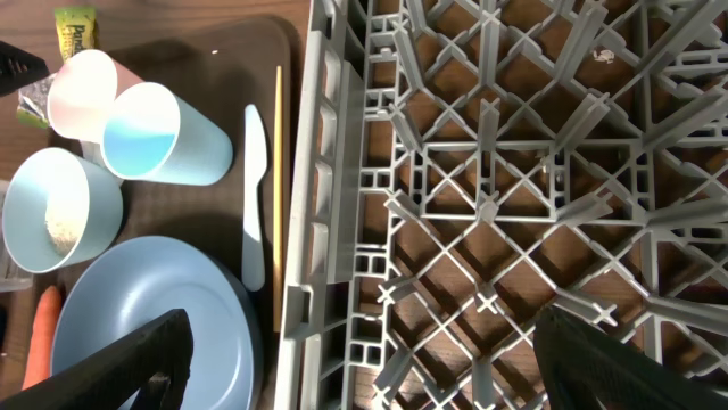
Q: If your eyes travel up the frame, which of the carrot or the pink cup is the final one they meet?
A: the pink cup
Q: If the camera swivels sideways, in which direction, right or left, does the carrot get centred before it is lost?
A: left
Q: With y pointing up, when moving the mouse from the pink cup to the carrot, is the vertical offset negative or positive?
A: negative
